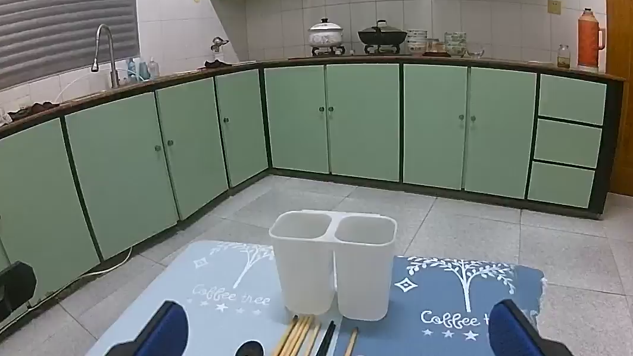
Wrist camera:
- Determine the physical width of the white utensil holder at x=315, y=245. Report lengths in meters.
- about 0.141 m
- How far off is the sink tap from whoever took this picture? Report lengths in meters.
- about 1.667 m
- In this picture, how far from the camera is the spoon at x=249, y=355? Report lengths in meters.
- about 0.391 m
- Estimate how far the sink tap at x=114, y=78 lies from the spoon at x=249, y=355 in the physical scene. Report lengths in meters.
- about 1.922 m
